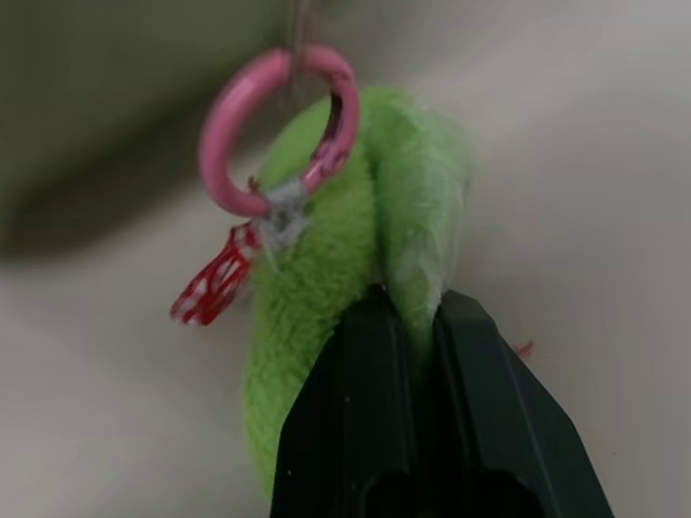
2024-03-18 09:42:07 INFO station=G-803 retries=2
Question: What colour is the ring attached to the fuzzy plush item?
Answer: The ring is pink.

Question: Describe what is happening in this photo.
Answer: A dark gripper is holding a fuzzy green plush item with a ring and a red and white patterned piece of material attached. The background is a plain, pale surface, with a blurry greenish shape in the upper left corner.

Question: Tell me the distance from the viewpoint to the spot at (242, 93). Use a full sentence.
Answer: The estimated depth of the spot at (242, 93) from the camera is 76 mm.

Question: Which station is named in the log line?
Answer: The station is G-803.

